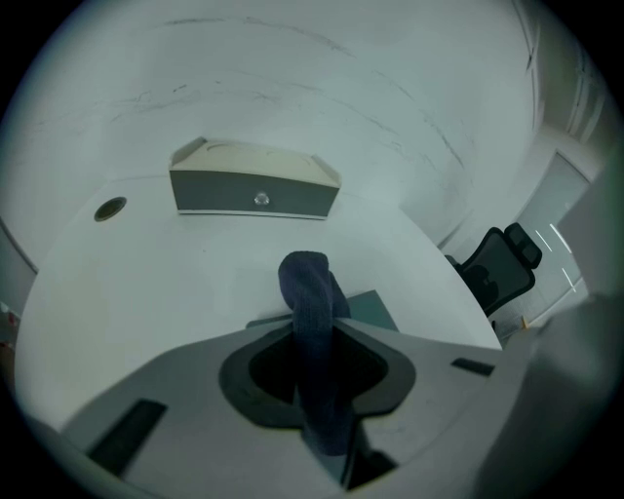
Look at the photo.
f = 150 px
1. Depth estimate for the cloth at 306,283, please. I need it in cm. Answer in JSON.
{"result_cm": 9.3}
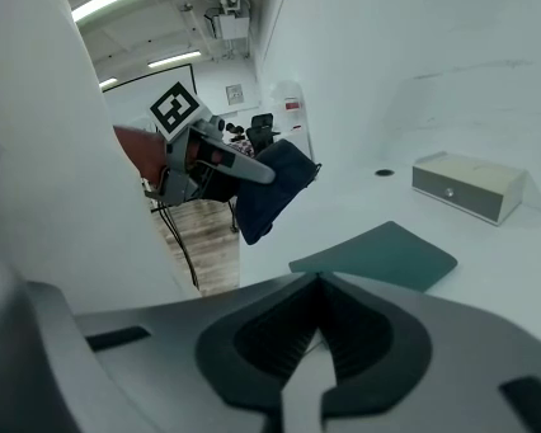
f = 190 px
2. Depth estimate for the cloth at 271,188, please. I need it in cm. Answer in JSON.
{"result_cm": 25.7}
